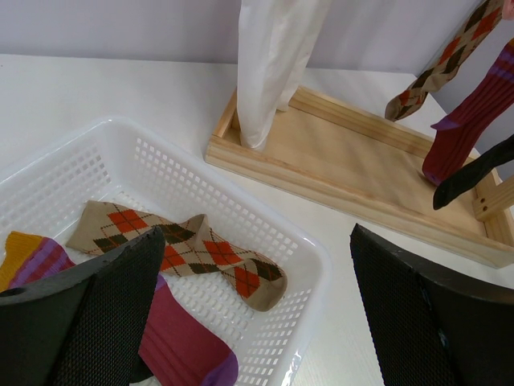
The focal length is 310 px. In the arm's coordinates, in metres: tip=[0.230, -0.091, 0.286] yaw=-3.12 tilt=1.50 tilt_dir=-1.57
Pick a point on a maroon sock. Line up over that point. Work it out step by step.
Maroon sock: pixel (181, 351)
Going straight down, the gripper lands at: (201, 341)
Offset right in the picture ≈ -0.021 m
Offset up in the picture ≈ -0.013 m
Picture right, in the arm's axes = (cos(yaw), sin(yaw)) = (cos(-3.12), sin(-3.12)) = (-1.000, -0.022)
Picture up, in the arm's axes = (-sin(yaw), cos(yaw)) = (0.022, -1.000)
Move = offset right × picture right + offset up × picture up = -0.021 × (-1.000, -0.022) + (-0.013) × (0.022, -1.000) = (0.021, 0.013) m
Target = tip + move = (0.230, -0.091) + (0.021, 0.013) = (0.251, -0.078) m
Length of the move = √(0.021² + 0.013²) = 0.025 m
Lined up already (within 0.02 m)? 0.025 ≥ 0.02, so no
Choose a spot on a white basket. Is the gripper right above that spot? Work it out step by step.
White basket: pixel (115, 161)
Going straight down, the gripper lands at: (201, 341)
Offset right in the picture ≈ -0.140 m
Offset up in the picture ≈ 0.211 m
Picture right, in the arm's axes = (cos(yaw), sin(yaw)) = (cos(-3.12), sin(-3.12)) = (-1.000, -0.022)
Picture up, in the arm's axes = (-sin(yaw), cos(yaw)) = (0.022, -1.000)
Move = offset right × picture right + offset up × picture up = -0.140 × (-1.000, -0.022) + 0.211 × (0.022, -1.000) = (0.145, -0.208) m
Target = tip + move = (0.230, -0.091) + (0.145, -0.208) = (0.375, -0.299) m
Length of the move = √(0.145² + (-0.208)²) = 0.254 m
Lined up (within 0.02 m)? 0.254 ≥ 0.02, so no
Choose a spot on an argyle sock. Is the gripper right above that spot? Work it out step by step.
Argyle sock: pixel (195, 251)
Going straight down, the gripper lands at: (201, 341)
Offset right in the picture ≈ -0.019 m
Offset up in the picture ≈ 0.104 m
Picture right, in the arm's axes = (cos(yaw), sin(yaw)) = (cos(-3.12), sin(-3.12)) = (-1.000, -0.022)
Picture up, in the arm's axes = (-sin(yaw), cos(yaw)) = (0.022, -1.000)
Move = offset right × picture right + offset up × picture up = -0.019 × (-1.000, -0.022) + 0.104 × (0.022, -1.000) = (0.021, -0.104) m
Target = tip + move = (0.230, -0.091) + (0.021, -0.104) = (0.251, -0.195) m
Length of the move = √(0.021² + (-0.104)²) = 0.106 m
Lined up (within 0.02 m)? 0.106 ≥ 0.02, so no
